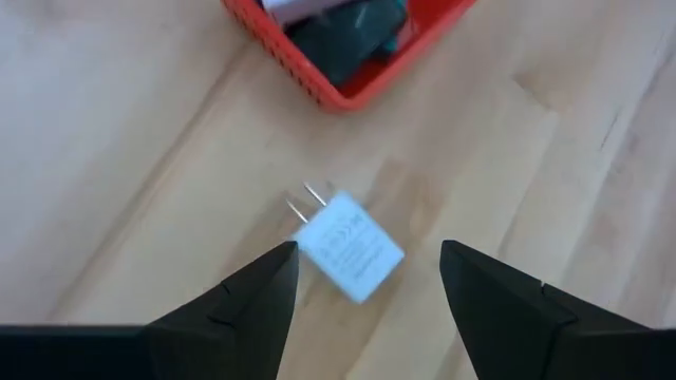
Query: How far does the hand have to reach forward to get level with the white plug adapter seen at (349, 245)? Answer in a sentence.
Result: Counting only the direction the gripper points, the white plug adapter seen at (349, 245) is ahead of the jaw tips by 5.6 cm.
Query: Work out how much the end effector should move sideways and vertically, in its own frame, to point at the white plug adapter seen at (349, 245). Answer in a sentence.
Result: The sideways and vertical offset from the gripper's axis to the white plug adapter seen at (349, 245) is 0.6 cm left and 2.8 cm down.
